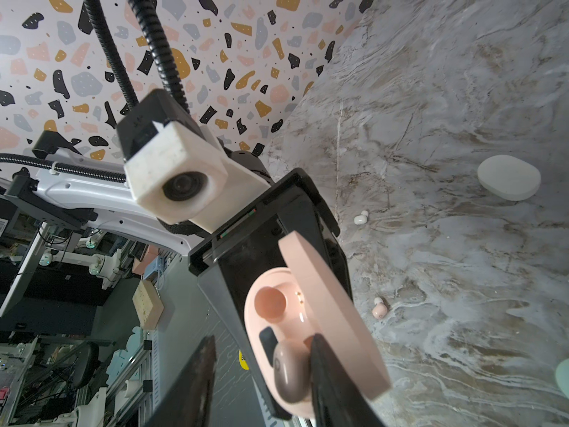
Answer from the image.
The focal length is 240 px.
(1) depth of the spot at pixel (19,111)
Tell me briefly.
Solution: From the lens, the spot at pixel (19,111) is about 492 millimeters away.
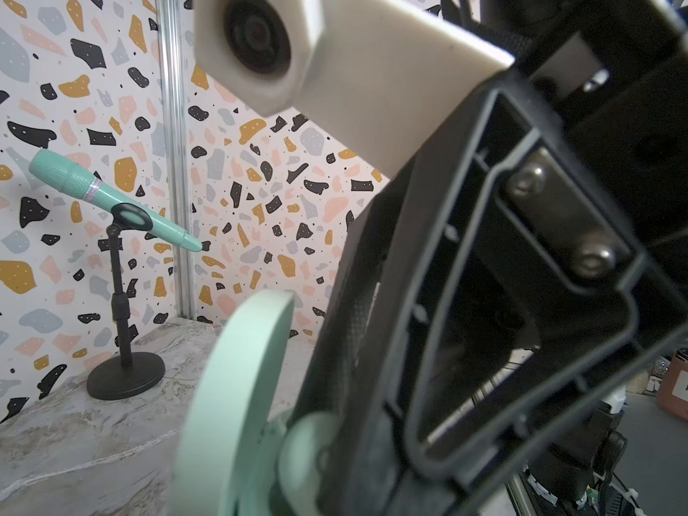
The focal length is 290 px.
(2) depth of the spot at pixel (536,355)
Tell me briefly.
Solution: From the lens, the spot at pixel (536,355) is about 64 millimeters away.
